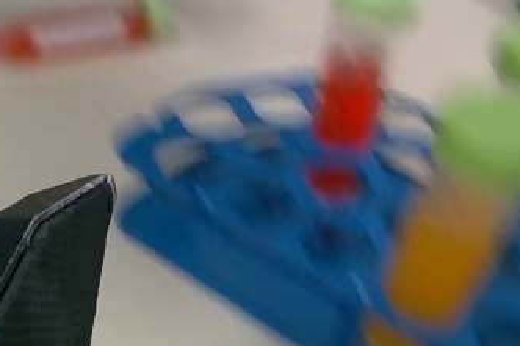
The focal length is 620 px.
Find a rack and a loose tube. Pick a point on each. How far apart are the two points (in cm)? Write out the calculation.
Rack: at (249, 241), depth ~ 22.9 cm
Loose tube: at (75, 28), depth ~ 38.0 cm
Offset across the image ~ 15.9 cm
Depth offset = 38.0 - 22.9 = 15.1 cm
Straight-line distance = sqrt(offset across the image**2 + depth offset**2) = sqrt(15.9**2 + 15.1**2) = 21.9 cm
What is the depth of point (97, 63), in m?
0.392
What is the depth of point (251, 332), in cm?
24.9
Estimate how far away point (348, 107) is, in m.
0.263
